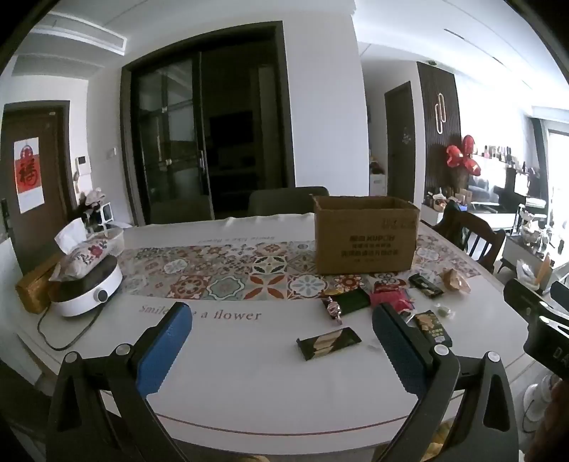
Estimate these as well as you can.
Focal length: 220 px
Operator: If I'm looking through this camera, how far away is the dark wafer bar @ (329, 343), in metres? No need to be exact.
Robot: 0.3 meters
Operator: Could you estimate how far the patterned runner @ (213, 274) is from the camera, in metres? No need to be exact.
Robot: 0.5 meters
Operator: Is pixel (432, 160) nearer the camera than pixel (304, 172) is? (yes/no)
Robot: No
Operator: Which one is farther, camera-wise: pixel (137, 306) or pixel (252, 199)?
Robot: Pixel (252, 199)
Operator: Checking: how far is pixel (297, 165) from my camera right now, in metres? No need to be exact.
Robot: 1.6 meters
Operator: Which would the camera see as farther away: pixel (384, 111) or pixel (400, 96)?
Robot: Pixel (384, 111)
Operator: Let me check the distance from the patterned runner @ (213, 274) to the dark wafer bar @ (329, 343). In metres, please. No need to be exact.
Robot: 0.3 meters
